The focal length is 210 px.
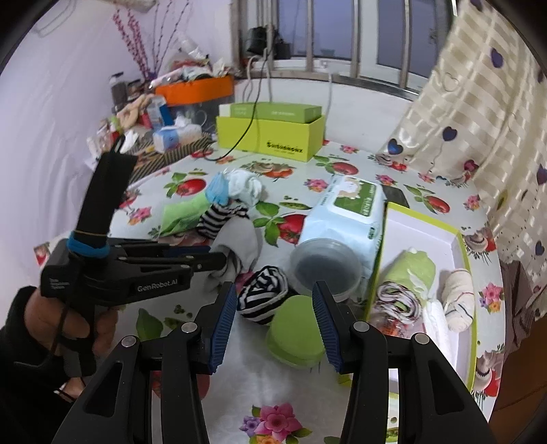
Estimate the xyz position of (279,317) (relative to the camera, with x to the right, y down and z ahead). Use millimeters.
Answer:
(5, 65, 153)

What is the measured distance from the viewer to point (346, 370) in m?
0.064

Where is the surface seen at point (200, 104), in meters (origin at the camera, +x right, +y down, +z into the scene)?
(-0.243, -0.426, 0.578)

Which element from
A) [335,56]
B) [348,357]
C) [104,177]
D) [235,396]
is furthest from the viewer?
[335,56]

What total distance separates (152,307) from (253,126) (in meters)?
0.456

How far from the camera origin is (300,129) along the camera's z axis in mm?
433

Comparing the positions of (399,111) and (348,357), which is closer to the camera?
(348,357)

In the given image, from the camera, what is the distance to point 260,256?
27.5 centimetres

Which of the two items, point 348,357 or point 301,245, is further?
point 301,245

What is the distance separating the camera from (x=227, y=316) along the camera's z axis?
9.6 centimetres

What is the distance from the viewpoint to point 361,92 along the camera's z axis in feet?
1.470

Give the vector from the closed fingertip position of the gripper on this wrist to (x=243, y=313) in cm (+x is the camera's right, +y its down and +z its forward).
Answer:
(-3.0, 4.3, 6.3)

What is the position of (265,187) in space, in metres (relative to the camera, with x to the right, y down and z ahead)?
(-0.014, -0.086, 0.395)

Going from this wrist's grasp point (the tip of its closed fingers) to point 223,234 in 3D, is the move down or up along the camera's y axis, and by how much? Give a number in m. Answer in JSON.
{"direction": "up", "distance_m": 0.034}

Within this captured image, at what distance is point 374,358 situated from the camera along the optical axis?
57 millimetres

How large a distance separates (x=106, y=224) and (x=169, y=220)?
22.2cm

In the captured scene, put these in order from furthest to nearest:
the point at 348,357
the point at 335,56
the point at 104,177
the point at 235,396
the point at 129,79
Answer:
1. the point at 129,79
2. the point at 335,56
3. the point at 235,396
4. the point at 104,177
5. the point at 348,357

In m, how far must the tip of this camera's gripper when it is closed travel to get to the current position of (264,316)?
0.064

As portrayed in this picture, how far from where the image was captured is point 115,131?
59.4 centimetres

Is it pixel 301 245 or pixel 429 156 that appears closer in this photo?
pixel 301 245

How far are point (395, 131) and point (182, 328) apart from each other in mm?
615

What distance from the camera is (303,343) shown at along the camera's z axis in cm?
13.6

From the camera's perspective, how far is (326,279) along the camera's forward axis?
18.7 cm

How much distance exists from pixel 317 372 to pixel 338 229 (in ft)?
0.510

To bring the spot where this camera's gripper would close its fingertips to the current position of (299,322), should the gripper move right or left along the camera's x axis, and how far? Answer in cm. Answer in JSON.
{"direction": "right", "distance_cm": 1.9}

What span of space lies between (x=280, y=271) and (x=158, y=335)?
0.158m

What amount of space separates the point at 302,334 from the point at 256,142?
48.3cm
